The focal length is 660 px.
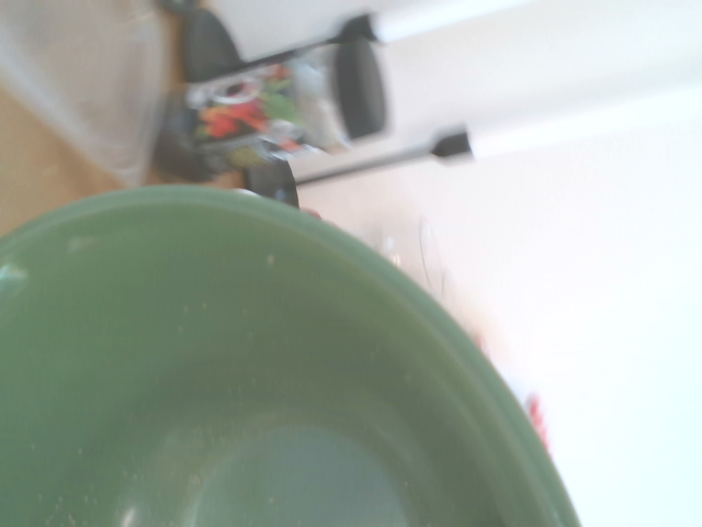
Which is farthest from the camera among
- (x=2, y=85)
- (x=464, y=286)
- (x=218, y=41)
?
(x=464, y=286)

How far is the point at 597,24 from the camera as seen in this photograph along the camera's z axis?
60.4cm

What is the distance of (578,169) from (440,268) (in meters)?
0.179

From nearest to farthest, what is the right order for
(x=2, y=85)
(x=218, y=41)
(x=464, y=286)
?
(x=2, y=85) → (x=218, y=41) → (x=464, y=286)

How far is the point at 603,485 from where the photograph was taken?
0.837 meters

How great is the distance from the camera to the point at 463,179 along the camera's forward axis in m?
0.703

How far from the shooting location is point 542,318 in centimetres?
76.2

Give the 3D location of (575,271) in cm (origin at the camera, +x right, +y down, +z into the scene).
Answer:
(24.3, 1.6, 73.0)

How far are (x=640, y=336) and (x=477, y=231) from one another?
8.63 inches

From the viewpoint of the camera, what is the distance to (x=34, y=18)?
370mm

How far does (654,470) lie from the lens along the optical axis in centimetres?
81.6

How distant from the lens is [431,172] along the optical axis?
0.704m

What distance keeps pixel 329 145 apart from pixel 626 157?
0.366 m

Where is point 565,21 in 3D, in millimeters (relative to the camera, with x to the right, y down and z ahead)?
(192, -213, 607)

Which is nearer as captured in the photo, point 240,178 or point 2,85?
point 2,85

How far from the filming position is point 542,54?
62.2cm

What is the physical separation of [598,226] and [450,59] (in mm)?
237

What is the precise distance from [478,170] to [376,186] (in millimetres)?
109

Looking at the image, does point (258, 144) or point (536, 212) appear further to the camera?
point (536, 212)

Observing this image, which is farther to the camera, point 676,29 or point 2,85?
point 676,29

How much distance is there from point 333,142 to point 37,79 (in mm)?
177

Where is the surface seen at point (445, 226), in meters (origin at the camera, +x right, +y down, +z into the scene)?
(0.102, -0.034, 0.729)

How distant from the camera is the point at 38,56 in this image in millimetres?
368
